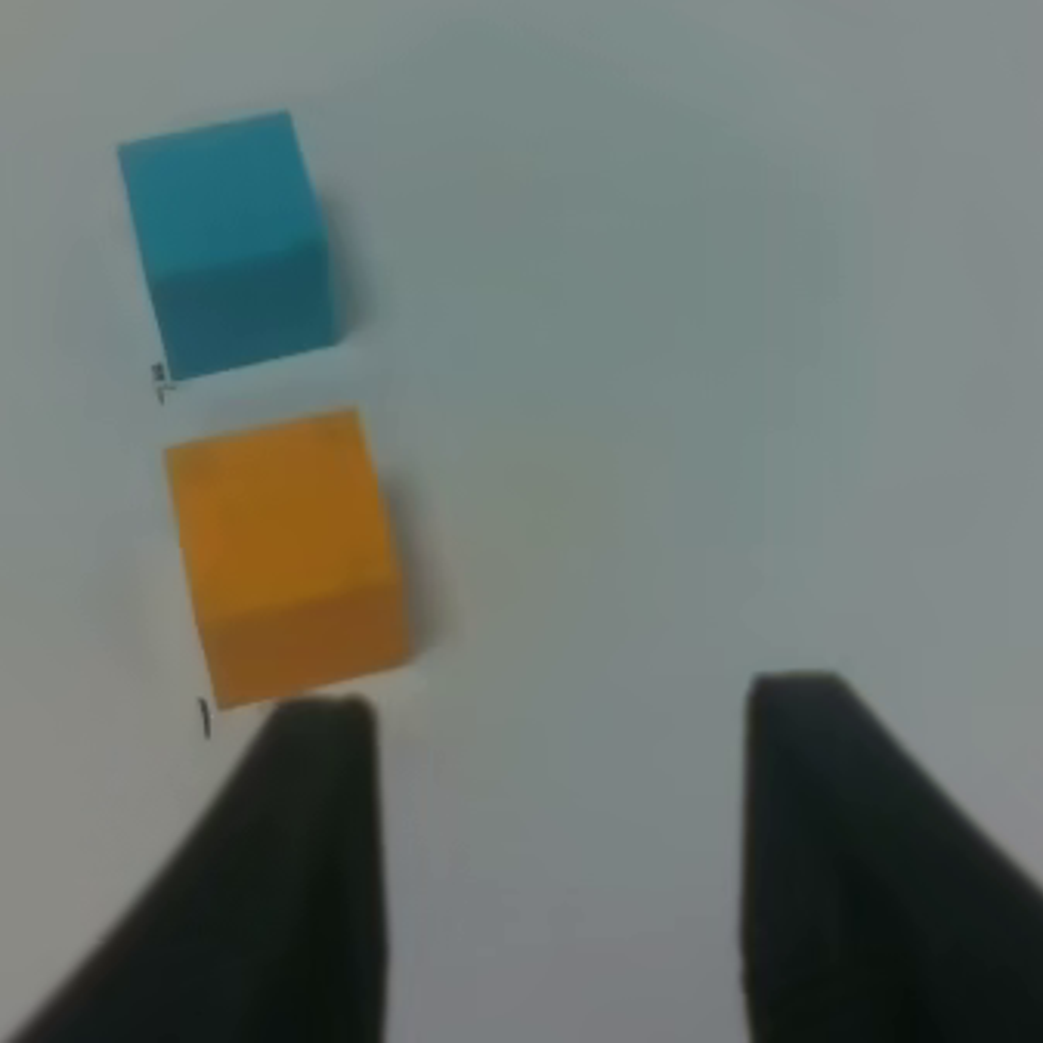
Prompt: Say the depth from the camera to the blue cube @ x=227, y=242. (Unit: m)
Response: around 0.416 m

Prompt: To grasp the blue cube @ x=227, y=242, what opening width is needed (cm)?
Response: around 4.1 cm

